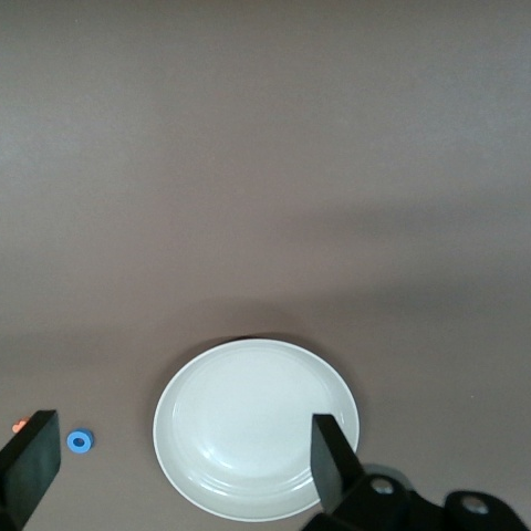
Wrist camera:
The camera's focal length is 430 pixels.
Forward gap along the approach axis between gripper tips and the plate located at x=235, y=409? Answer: 0.251 meters.
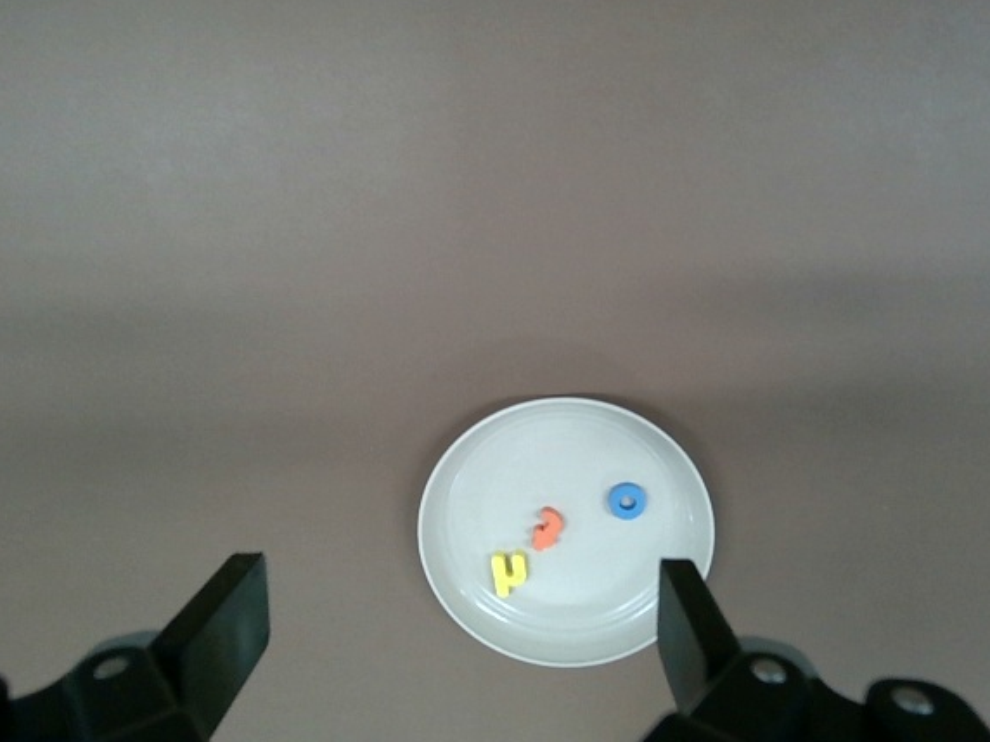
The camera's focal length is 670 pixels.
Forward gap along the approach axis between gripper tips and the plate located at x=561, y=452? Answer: 0.287 meters.
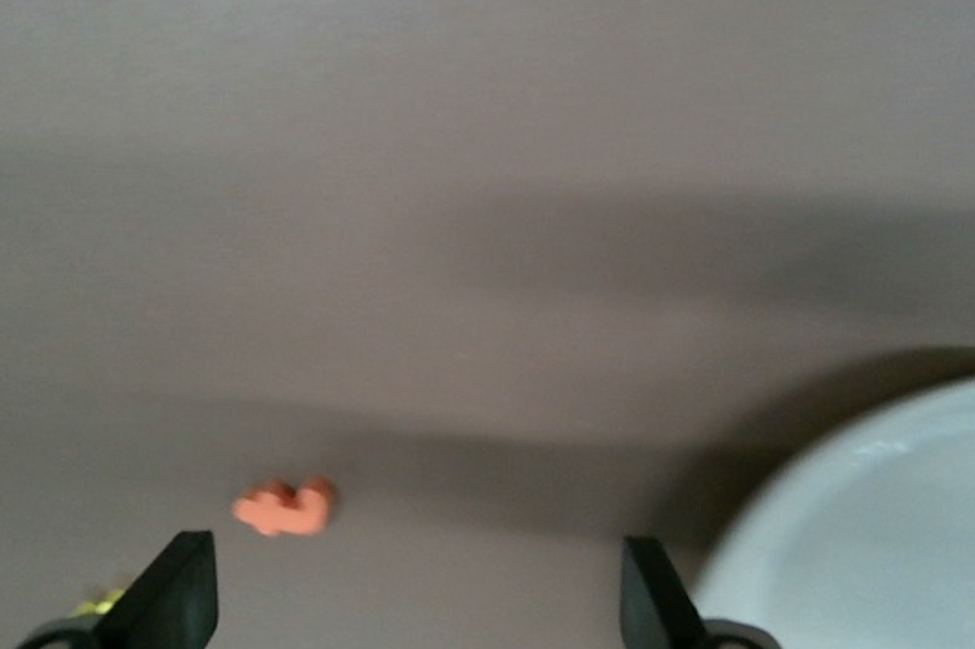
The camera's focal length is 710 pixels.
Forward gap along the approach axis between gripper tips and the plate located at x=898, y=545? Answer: 0.052 meters.
